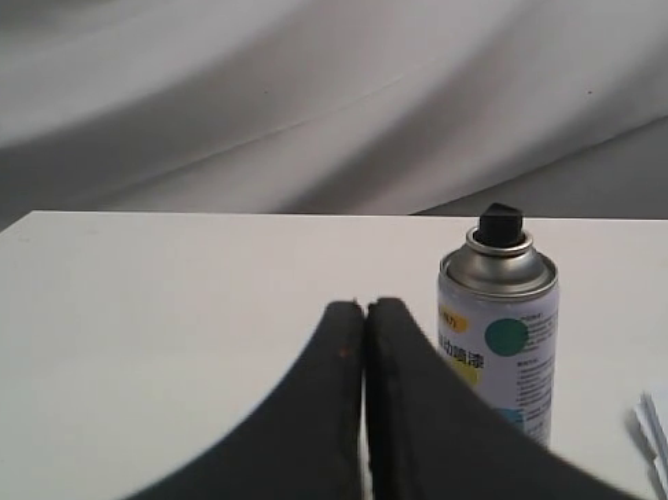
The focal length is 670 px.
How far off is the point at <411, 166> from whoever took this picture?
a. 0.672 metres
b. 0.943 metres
b.
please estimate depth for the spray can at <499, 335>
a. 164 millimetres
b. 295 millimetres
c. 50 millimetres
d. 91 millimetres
b.
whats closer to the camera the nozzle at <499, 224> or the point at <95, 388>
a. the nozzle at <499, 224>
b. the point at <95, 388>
a.
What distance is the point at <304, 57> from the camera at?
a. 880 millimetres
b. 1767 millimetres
a.
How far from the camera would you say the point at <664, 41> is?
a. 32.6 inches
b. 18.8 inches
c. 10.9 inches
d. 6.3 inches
a.
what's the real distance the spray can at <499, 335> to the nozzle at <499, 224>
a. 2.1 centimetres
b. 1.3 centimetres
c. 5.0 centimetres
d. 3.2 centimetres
c.
